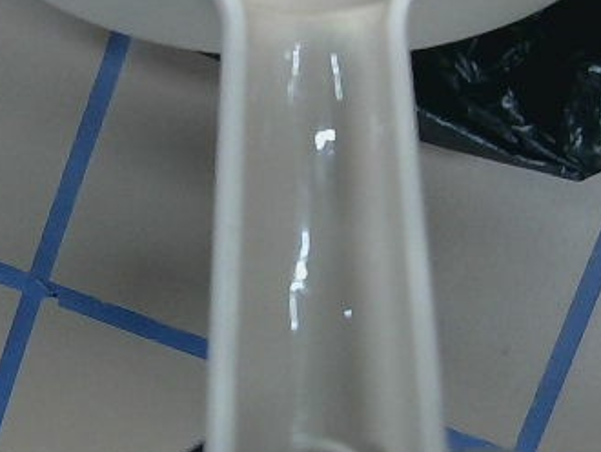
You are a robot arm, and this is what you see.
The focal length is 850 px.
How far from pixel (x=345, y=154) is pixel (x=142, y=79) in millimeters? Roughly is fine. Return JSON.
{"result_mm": 248}

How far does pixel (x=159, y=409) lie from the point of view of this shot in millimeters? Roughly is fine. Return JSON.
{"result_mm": 389}

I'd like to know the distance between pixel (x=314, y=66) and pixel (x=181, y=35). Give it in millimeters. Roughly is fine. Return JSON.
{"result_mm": 31}

